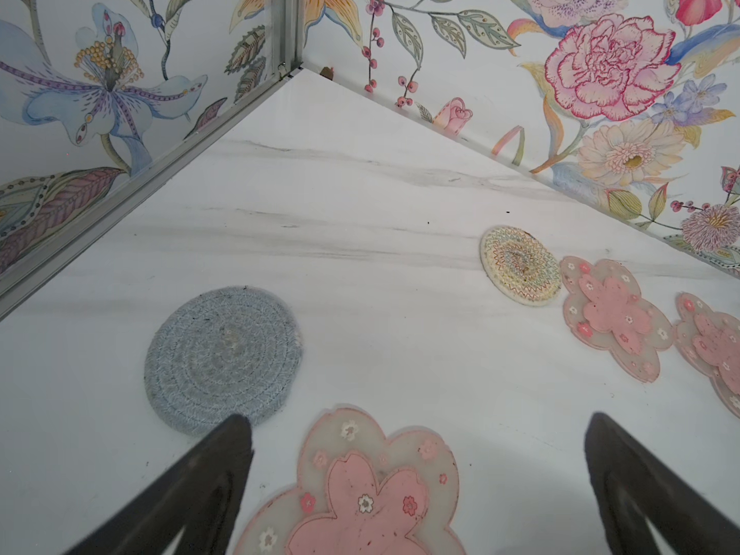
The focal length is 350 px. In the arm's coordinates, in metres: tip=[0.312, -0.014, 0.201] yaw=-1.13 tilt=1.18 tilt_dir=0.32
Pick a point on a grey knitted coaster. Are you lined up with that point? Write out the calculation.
Grey knitted coaster: pixel (222, 358)
Spot straight below the gripper: (333, 505)
Gap right in the image ≈ -0.096 m
Gap up in the image ≈ 0.084 m
Image right, in the arm's axes = (cos(yaw), sin(yaw)) = (cos(-1.13), sin(-1.13)) = (0.427, -0.904)
Image up, in the arm's axes = (-sin(yaw), cos(yaw)) = (0.904, 0.427)
Move = gap right × image right + gap up × image up = -0.096 × (0.427, -0.904) + 0.084 × (0.904, 0.427) = (0.035, 0.123) m
Goal = tip + move = (0.312, -0.014) + (0.035, 0.123) = (0.347, 0.109) m
Distance to move = √(0.035² + 0.123²) = 0.128 m
Lined up (within 0.02 m)? 0.128 ≥ 0.02, so no
